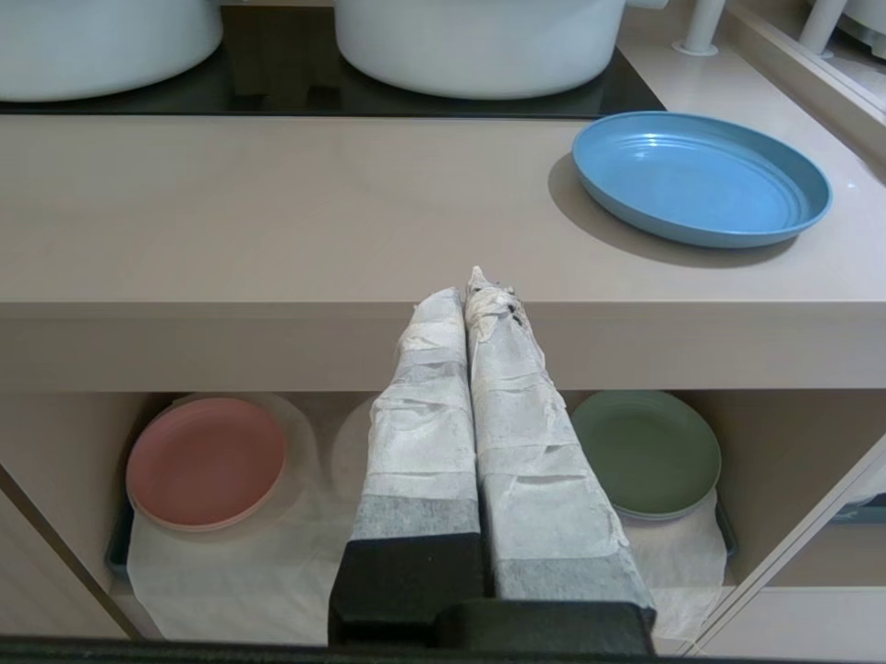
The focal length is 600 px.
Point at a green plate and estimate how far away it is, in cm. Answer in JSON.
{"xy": [648, 439], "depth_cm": 77.7}
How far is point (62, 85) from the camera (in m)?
0.551
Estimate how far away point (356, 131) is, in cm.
53.5
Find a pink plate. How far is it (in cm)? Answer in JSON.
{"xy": [209, 450], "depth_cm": 76.7}
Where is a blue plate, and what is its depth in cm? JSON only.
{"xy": [701, 181], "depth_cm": 48.8}
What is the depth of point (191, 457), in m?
0.759
